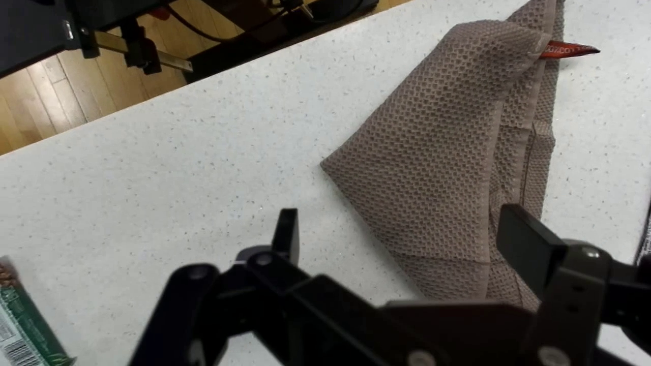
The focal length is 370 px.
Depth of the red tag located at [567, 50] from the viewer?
29.7 centimetres
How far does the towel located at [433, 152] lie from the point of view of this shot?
32.0 centimetres
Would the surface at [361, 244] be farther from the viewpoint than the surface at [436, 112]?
yes
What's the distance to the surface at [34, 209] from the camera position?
36.8 centimetres
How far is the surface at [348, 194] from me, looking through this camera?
33.8 centimetres
